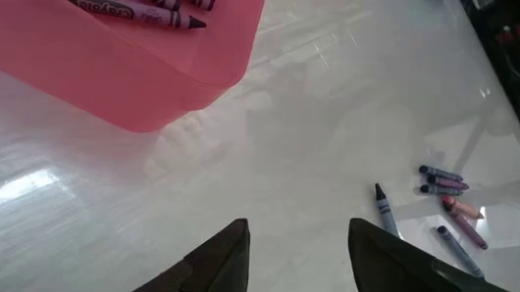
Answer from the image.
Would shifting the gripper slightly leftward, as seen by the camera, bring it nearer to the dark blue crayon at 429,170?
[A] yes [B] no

B

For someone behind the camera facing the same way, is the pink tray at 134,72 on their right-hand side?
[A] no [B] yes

A

